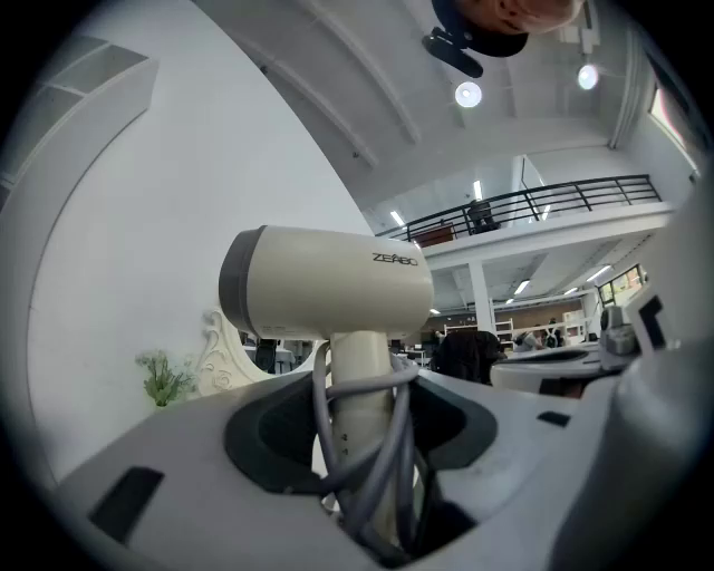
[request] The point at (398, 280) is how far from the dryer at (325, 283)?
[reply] 4.3 cm
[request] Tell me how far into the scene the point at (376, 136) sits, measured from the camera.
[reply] 341.7 cm
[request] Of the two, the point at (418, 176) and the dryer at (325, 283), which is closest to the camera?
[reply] the dryer at (325, 283)
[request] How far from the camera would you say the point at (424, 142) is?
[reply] 335.6 cm
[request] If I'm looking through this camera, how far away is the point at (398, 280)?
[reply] 9.9 cm
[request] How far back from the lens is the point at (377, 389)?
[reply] 8.4 cm
